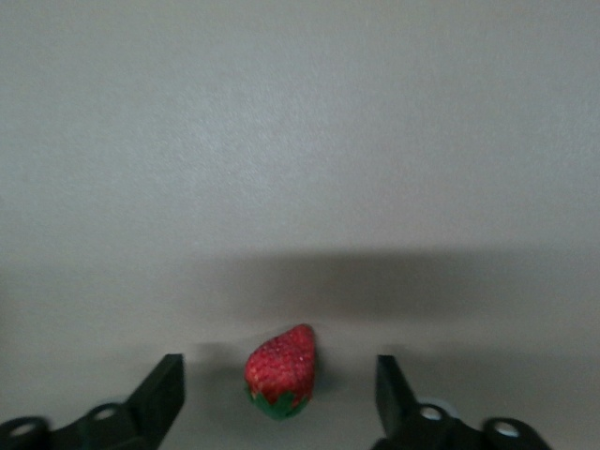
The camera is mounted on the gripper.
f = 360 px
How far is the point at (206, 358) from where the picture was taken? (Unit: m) ~0.173m
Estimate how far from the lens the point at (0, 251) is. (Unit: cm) ~17.5cm
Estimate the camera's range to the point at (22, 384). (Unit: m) ~0.178m
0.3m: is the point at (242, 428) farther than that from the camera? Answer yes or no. No
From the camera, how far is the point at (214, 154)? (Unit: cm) ~16.8cm
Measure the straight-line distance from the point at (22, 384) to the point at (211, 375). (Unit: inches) ~3.7in
